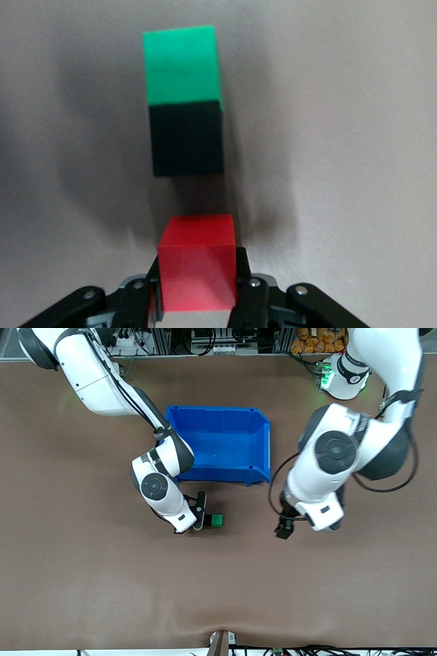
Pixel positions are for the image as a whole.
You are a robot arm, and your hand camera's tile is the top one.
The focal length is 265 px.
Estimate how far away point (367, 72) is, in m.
0.159
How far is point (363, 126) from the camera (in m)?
0.160
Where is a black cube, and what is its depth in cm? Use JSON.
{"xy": [187, 138], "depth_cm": 12.6}
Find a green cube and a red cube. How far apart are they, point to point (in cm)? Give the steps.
Green cube: pixel (181, 65), depth ~ 12.5 cm
Red cube: pixel (198, 270), depth ~ 12.0 cm
Difference in the image plane ~ 9.6 cm
Depth difference = 12.5 - 12.0 = 0.5 cm
Distance = sqrt(difference in the image plane**2 + depth difference**2) = sqrt(9.6**2 + 0.5**2) = 9.6 cm
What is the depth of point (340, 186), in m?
0.161
